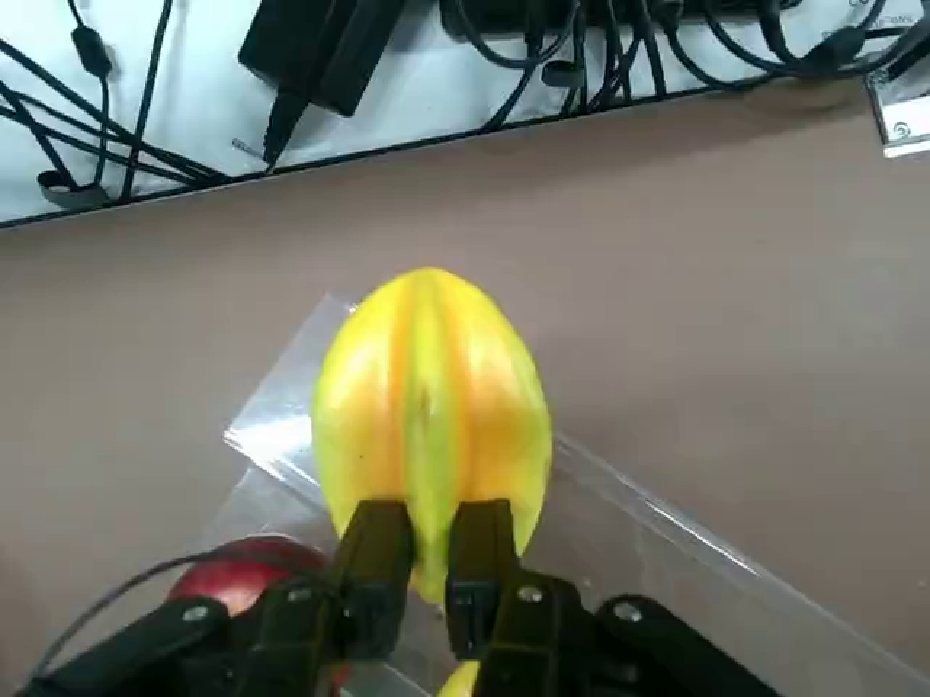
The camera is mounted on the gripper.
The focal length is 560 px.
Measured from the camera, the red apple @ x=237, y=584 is 21 centimetres away.
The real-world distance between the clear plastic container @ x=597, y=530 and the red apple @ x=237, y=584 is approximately 23 centimetres.
